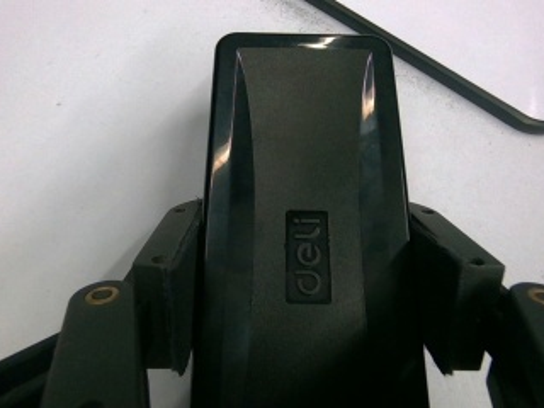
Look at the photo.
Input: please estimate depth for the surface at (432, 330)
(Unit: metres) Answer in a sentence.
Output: It's roughly 0.073 m from the lens.
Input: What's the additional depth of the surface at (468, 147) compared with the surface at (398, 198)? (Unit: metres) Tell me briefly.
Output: By about 0.058 m.
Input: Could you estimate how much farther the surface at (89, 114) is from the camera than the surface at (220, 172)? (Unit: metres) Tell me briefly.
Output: Estimated 0.051 m.
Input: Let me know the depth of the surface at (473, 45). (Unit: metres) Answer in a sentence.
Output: Its depth is about 0.152 m.
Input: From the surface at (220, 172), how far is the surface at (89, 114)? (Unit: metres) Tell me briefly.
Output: Roughly 0.080 m in a straight line.
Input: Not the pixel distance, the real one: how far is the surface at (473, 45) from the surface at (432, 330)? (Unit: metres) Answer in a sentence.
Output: My estimate is 0.131 m.
